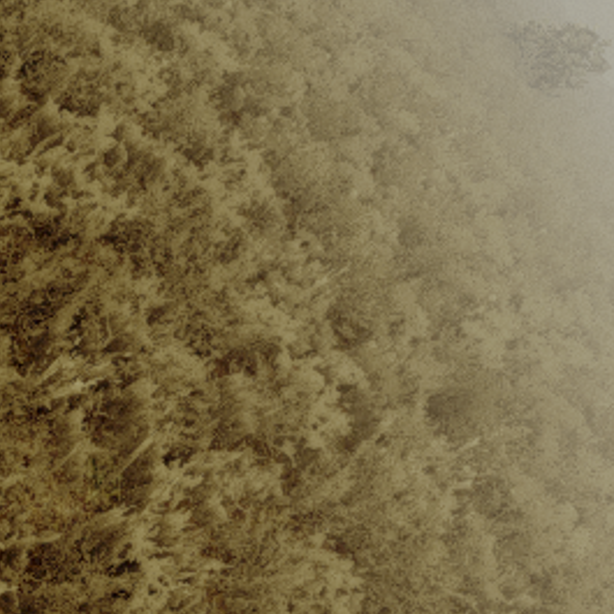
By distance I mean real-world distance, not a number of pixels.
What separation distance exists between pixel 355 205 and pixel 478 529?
9.55 ft

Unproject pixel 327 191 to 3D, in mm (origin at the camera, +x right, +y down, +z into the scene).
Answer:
(204, -1202, 7342)

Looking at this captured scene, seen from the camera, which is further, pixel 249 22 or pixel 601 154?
pixel 601 154

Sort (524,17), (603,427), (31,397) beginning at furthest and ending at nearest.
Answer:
(524,17), (603,427), (31,397)

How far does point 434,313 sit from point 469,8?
14.0 metres

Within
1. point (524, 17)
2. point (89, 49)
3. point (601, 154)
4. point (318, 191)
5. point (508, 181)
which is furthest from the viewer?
point (524, 17)

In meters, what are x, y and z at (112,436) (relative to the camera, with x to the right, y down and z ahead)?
(-1.09, 0.68, 4.29)

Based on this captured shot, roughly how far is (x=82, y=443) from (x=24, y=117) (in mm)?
2276

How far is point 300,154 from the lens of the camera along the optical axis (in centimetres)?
723

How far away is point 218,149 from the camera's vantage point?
600 centimetres

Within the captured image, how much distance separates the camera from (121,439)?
439cm

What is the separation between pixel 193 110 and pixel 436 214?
402 centimetres

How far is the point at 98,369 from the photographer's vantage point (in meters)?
3.79

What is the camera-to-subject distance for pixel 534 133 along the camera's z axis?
52.6ft

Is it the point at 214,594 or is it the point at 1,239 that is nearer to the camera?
the point at 1,239

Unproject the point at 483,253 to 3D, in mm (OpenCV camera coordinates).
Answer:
(2406, -808, 10269)

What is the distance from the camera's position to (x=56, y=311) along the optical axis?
4033 mm

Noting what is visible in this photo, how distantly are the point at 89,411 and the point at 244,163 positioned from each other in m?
2.42

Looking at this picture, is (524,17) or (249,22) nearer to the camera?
(249,22)

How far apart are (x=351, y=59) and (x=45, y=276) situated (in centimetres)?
676

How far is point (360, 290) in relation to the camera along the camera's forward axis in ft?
21.3

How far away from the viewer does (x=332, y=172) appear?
284 inches

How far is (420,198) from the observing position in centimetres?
930
